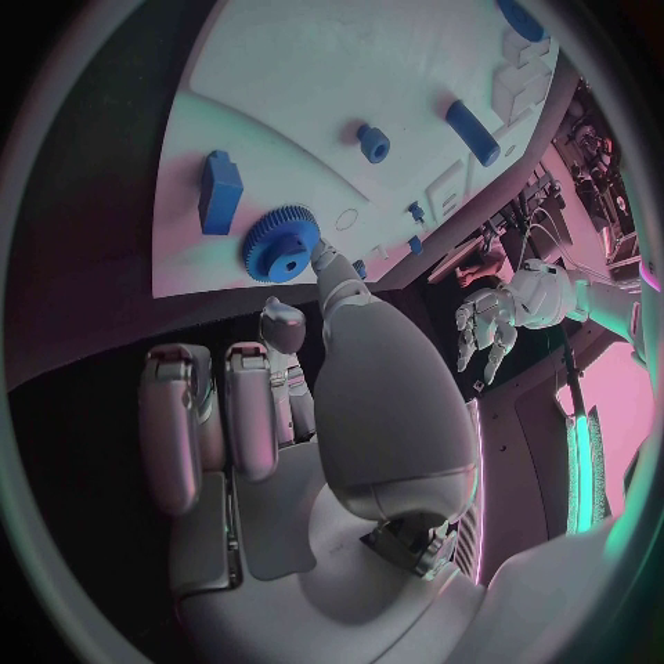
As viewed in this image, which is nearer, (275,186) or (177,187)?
(177,187)

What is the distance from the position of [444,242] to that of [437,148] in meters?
0.43

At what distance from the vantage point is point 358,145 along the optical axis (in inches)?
3.14

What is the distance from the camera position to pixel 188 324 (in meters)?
0.15

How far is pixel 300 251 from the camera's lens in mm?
122

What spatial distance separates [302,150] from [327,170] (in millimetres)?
24

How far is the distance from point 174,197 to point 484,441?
2529 mm

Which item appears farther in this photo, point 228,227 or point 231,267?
point 231,267

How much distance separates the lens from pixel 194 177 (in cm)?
6.2

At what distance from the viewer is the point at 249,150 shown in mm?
67

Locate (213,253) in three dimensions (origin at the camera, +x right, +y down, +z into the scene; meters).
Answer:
(-0.076, -0.042, 0.107)

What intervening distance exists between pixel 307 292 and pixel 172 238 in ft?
0.61

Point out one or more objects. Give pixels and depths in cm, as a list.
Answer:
- blue block [217,188]: 5.2 cm
- gear [282,242]: 11.4 cm

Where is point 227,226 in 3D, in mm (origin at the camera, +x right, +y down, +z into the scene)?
(-42, -36, 68)

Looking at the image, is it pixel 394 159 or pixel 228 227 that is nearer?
pixel 228 227

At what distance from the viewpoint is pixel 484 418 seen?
179.1 centimetres

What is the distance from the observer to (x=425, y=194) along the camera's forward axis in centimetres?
17.7

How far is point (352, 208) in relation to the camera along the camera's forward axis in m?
0.14
